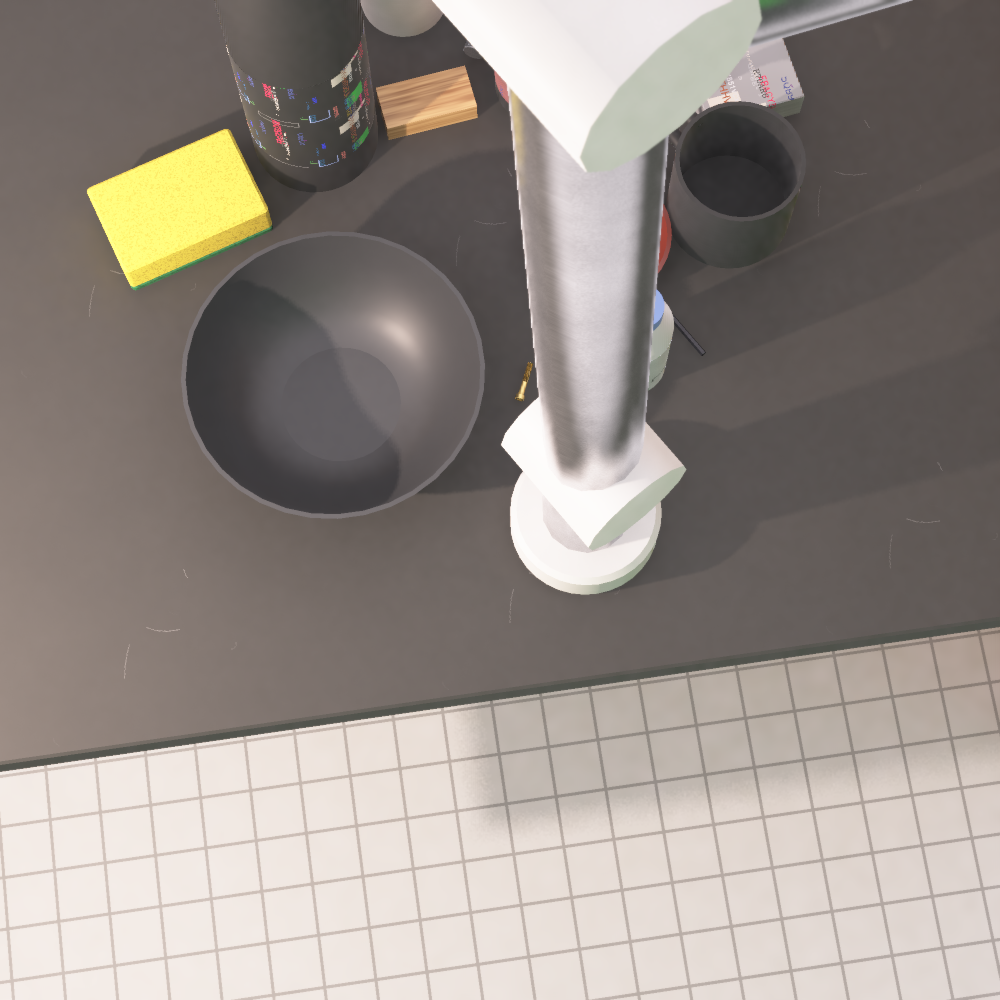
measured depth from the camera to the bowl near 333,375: 1.4 m
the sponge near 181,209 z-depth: 1.4 m
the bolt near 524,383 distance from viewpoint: 1.4 m
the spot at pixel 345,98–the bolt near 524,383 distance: 0.2 m
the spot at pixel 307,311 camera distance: 1.4 m
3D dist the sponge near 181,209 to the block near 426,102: 0.2 m
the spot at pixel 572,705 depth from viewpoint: 2.1 m
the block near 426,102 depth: 1.4 m
